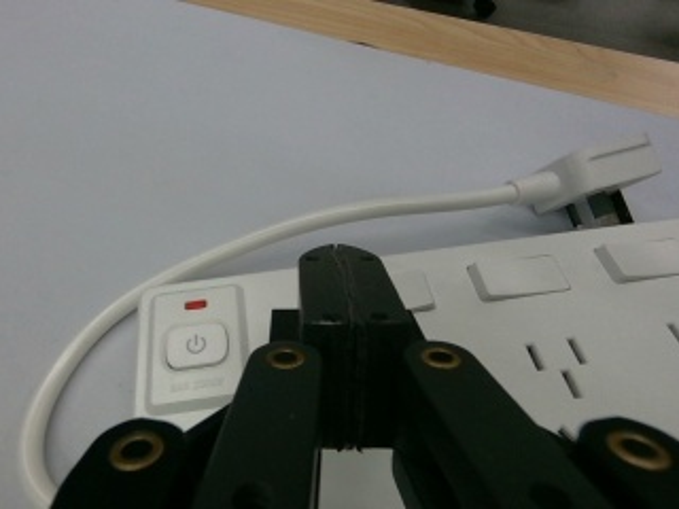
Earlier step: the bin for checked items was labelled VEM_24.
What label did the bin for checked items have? VEM_24
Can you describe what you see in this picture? Your black gripper is closed in front of a white power strip with a power button, switches and outlets, and a white cord with a plug lies behind it on a pale surface.
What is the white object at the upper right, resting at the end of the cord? It is a white electrical plug.
Identify whichever of the spot at pixel [143, 162] and the spot at pixel [493, 338] lies farther from the camera. the spot at pixel [143, 162]
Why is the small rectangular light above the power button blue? It isn't blue; it's red.
Which of the strip located at [593, 319] or the spot at pixel [73, 162] is the shorter distance from the camera? the strip located at [593, 319]
How much farther off is the spot at pixel [669, 145] than the spot at pixel [667, 317]? about 3.5 inches
